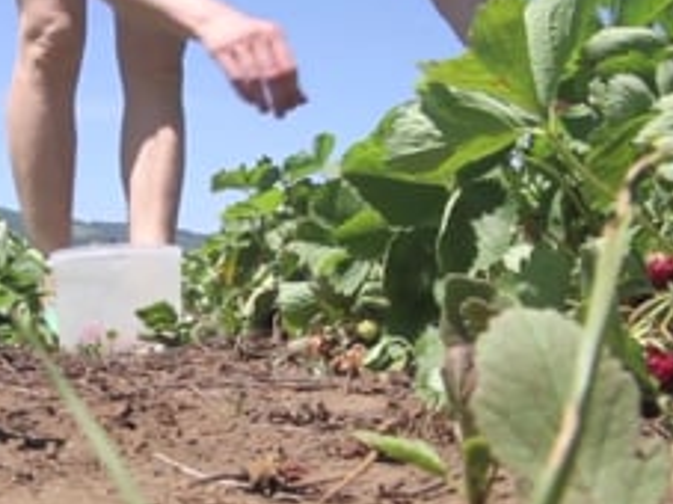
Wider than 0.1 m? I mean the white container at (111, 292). yes
